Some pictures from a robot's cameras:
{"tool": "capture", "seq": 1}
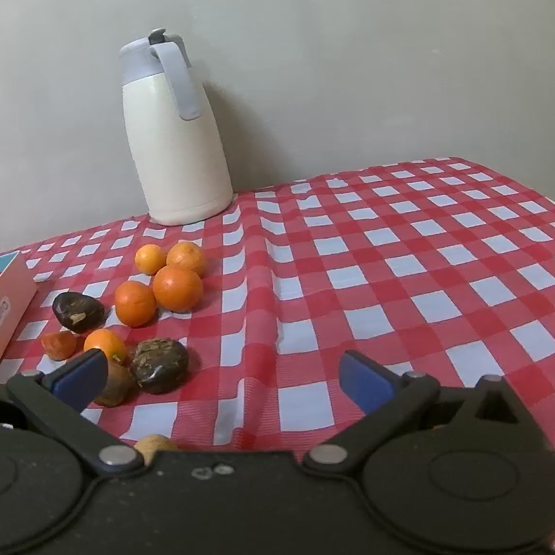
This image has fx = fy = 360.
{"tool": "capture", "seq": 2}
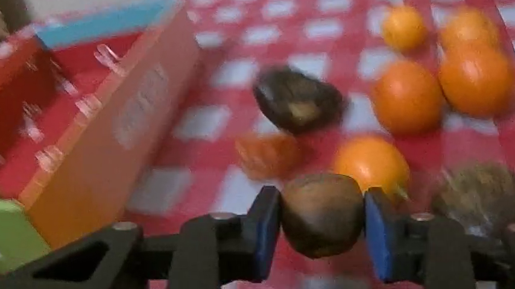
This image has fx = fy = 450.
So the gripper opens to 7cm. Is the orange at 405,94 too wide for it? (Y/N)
N
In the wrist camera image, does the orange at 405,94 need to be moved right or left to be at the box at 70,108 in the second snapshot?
left
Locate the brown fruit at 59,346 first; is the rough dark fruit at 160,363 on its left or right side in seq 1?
right
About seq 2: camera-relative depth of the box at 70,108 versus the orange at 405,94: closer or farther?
farther
